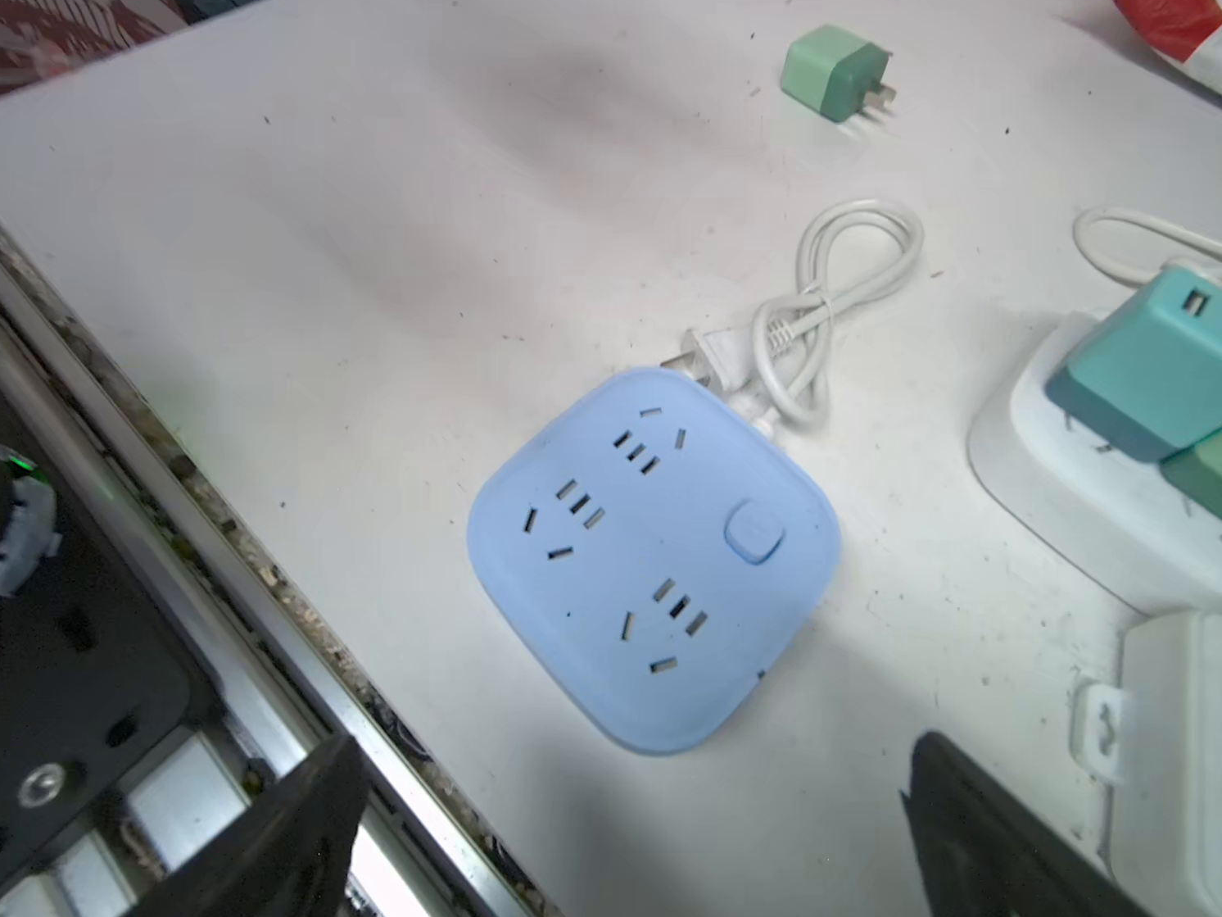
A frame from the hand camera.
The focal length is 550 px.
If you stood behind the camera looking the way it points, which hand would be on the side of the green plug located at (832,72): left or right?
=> Right.
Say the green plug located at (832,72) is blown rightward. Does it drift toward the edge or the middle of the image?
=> The edge.
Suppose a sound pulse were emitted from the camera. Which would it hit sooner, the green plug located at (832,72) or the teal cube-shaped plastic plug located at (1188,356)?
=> The teal cube-shaped plastic plug.
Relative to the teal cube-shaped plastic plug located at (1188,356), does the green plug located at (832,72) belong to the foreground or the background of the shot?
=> The background.
